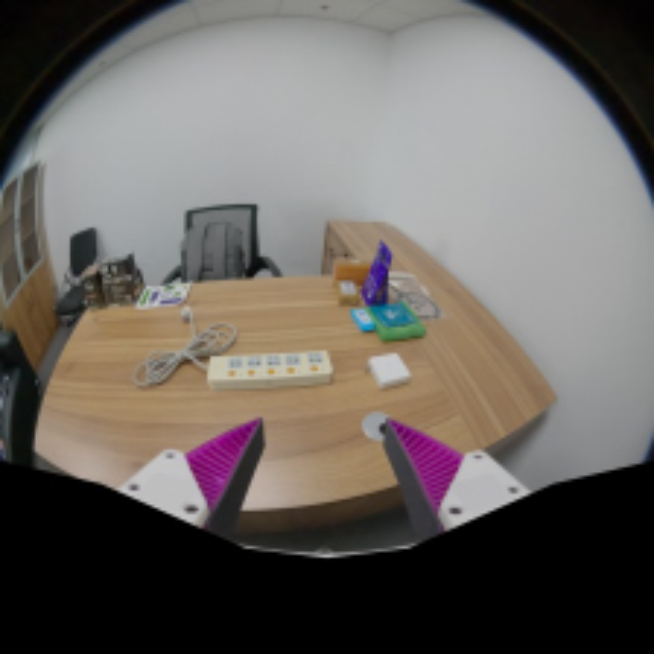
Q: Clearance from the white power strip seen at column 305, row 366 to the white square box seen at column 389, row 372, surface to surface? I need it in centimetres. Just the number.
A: 9.4
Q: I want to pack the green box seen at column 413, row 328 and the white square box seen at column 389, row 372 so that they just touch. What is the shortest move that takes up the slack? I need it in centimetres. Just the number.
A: 7.3
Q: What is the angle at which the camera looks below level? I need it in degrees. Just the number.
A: 39
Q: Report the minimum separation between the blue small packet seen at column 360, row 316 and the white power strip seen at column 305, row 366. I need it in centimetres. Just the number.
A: 16.3
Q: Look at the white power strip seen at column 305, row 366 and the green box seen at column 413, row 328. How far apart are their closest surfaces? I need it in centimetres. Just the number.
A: 17.8
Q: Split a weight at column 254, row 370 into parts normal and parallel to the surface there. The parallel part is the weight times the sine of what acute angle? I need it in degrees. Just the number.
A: 1
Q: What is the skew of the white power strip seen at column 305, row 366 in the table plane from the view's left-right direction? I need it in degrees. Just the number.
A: 11
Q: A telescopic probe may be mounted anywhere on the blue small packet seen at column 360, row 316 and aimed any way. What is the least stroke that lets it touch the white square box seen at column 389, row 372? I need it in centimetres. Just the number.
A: 11.2
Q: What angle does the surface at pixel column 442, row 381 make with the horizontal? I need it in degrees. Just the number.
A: 0
